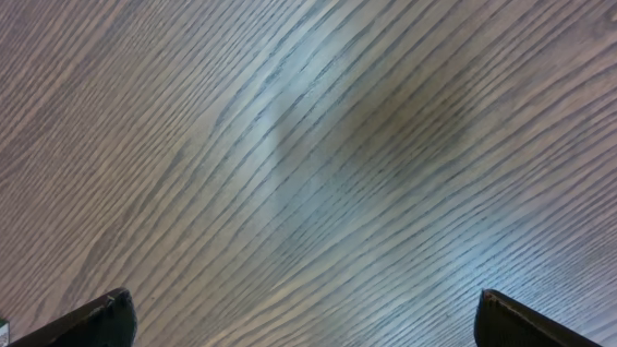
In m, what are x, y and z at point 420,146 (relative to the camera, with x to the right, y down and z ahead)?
(0.072, -0.017, 0.228)

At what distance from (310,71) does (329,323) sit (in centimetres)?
18.4

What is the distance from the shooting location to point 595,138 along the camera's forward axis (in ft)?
0.70

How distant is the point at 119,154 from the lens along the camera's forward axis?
25.4 centimetres

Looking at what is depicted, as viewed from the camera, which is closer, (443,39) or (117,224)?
(443,39)

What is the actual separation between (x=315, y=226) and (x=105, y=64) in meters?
0.18

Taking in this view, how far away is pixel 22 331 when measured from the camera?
1.008 feet

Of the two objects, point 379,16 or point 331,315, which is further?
point 331,315

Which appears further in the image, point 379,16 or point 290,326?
point 290,326

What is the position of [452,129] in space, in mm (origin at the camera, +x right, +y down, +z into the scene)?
(91, -28, 223)

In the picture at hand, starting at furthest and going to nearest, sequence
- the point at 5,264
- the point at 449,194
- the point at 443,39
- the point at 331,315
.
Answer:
the point at 5,264 > the point at 331,315 > the point at 449,194 > the point at 443,39

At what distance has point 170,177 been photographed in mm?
254

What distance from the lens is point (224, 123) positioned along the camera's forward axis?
0.786 ft

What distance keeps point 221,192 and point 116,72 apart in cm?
10.9

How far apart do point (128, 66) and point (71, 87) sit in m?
0.05

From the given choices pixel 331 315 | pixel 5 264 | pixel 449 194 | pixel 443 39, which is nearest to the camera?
pixel 443 39

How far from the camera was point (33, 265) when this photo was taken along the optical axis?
11.34 inches

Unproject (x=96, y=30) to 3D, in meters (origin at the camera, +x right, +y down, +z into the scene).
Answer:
(-0.142, -0.096, 0.234)

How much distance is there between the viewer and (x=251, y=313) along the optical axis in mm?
274

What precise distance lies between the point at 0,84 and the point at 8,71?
0.01 m

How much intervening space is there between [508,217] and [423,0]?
0.15 m

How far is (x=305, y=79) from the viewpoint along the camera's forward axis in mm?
226

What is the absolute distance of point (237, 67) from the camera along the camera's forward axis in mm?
229
